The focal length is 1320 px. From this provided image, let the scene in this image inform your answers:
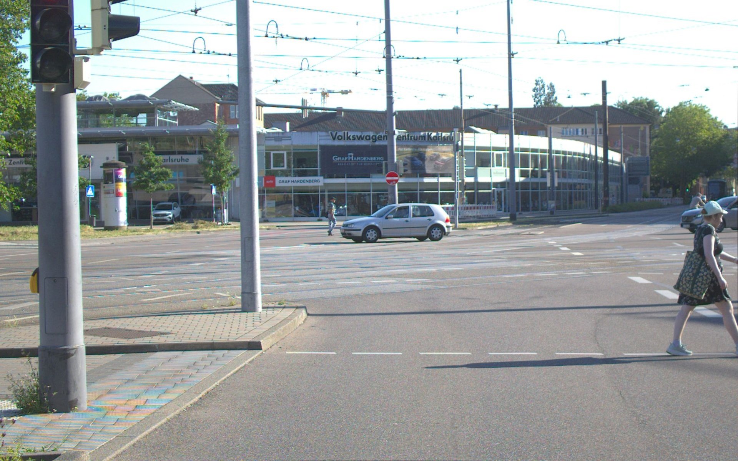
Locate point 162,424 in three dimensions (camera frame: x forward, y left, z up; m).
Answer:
(8.99, 1.39, -1.35)

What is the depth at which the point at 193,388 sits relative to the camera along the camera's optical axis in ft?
35.3

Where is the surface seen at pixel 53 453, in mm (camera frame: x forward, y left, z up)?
(7872, 1873, -1353)

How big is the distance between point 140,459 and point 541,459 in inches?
94.9

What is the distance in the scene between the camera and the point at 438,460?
7901 mm

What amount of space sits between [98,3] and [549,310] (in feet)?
35.8

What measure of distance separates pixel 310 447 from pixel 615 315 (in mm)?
10525

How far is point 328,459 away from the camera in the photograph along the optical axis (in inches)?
311

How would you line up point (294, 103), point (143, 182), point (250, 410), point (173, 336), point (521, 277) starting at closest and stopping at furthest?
1. point (250, 410)
2. point (173, 336)
3. point (521, 277)
4. point (294, 103)
5. point (143, 182)

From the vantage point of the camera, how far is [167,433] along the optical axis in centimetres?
872

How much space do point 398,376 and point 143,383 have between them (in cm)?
227

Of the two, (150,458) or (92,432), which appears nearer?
(150,458)

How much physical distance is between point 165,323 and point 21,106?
63.7 m

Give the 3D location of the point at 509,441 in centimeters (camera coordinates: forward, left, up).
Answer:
(858, -93, -139)

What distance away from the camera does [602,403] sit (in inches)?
402

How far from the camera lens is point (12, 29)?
79.4 m

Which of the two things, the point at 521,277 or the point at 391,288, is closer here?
the point at 391,288

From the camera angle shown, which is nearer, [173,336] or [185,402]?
[185,402]

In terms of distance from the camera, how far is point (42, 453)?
7.72m

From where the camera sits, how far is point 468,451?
27.1 ft

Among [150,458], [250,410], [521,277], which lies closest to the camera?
[150,458]

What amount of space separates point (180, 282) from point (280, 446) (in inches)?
664

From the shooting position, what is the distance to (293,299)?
804 inches
